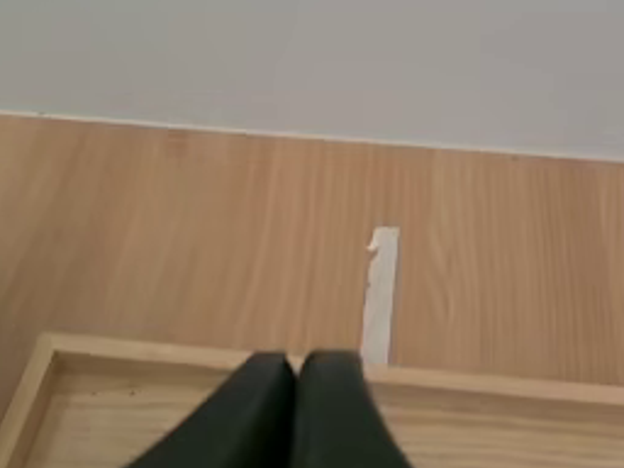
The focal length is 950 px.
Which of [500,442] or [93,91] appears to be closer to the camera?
[500,442]

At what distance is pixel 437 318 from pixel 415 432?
62 millimetres

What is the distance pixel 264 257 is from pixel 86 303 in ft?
0.261

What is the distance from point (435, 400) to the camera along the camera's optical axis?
37.0 cm

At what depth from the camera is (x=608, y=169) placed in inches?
18.54

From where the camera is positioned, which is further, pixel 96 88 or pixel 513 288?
pixel 96 88

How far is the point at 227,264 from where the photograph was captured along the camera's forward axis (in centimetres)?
43.8

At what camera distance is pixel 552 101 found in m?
0.451

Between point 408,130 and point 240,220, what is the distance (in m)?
0.098

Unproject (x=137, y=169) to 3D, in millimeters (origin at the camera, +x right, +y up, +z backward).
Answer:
(-86, 33, -481)

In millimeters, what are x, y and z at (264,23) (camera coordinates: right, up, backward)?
(-22, 99, -442)

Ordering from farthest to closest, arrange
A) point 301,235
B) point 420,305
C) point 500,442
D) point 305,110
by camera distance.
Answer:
1. point 305,110
2. point 301,235
3. point 420,305
4. point 500,442

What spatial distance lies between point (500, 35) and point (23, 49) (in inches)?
9.26

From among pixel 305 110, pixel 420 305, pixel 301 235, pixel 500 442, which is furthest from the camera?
pixel 305 110

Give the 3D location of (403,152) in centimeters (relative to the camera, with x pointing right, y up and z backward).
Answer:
(4.7, 4.2, -48.4)

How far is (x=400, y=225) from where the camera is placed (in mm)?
451

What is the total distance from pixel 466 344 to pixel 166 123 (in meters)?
0.201

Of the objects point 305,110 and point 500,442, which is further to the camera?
point 305,110

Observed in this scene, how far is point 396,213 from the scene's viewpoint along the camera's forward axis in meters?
0.455

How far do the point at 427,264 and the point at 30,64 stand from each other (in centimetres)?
22.3

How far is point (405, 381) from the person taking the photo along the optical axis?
0.366 m

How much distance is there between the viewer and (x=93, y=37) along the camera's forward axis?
464 mm

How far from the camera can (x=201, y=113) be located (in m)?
0.493
